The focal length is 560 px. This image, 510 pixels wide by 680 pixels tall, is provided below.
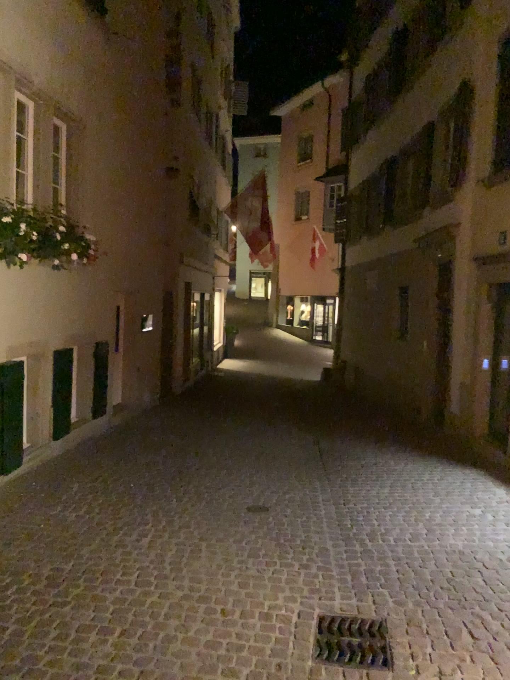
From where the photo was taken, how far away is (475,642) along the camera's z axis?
297 centimetres

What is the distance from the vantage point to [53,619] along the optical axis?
9.75 ft

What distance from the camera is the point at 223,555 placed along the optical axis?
3.88m

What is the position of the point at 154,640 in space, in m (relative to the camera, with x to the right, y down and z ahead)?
(-0.51, 1.56, 2.86)

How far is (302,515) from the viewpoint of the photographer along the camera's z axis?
4.70m

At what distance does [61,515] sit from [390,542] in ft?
8.41

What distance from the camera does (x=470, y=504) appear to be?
4969 mm

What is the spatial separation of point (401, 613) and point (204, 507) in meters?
2.00

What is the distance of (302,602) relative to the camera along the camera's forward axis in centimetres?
332

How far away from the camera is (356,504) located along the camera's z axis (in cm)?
496

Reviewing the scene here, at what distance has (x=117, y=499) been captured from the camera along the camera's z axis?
193 inches

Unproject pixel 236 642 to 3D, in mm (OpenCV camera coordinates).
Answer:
(-90, 1591, 2893)

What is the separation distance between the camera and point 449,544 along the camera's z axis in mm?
4141

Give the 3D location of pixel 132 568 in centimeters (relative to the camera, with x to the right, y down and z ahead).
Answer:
(-77, 151, 361)
